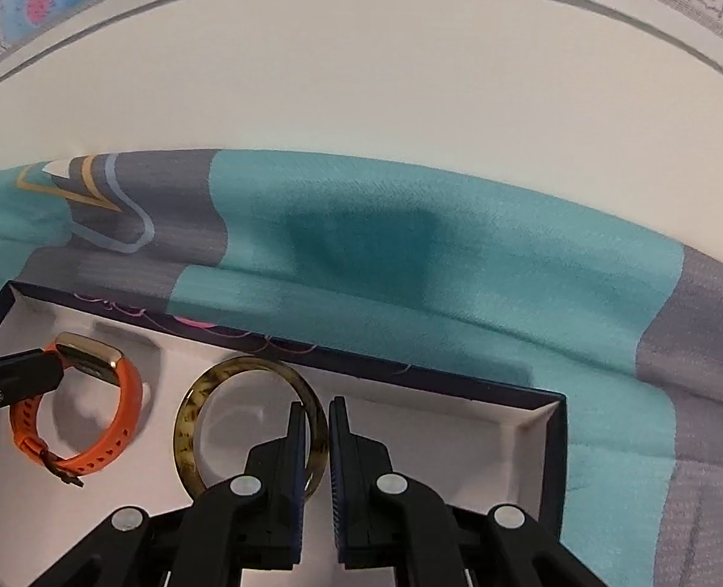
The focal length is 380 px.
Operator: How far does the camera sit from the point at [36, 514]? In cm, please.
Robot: 10.3
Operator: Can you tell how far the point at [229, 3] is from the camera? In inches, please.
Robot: 5.0
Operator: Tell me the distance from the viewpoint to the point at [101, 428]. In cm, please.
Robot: 13.4
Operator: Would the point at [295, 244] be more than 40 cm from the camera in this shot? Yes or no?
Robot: No
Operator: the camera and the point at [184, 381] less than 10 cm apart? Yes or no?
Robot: No
